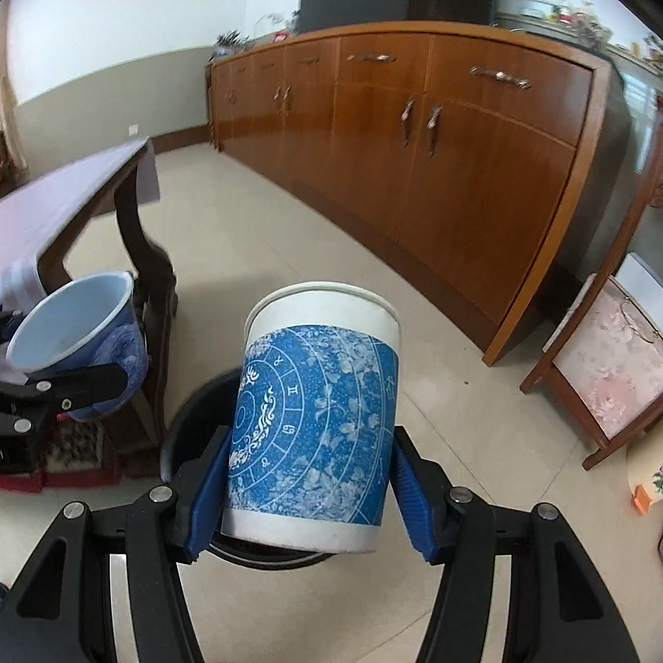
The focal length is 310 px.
**To look directly at the long wooden sideboard at (465, 150), should a person sharing the camera's viewpoint turn right or left?**
right

**To set a sponge in the opposite half of the image from the part of the black round trash bin at (210, 408), should the robot put it in the right or left half?**
right

**For someone behind the camera facing the same way, is the long wooden sideboard at (465, 150) on their right-hand side?**
yes

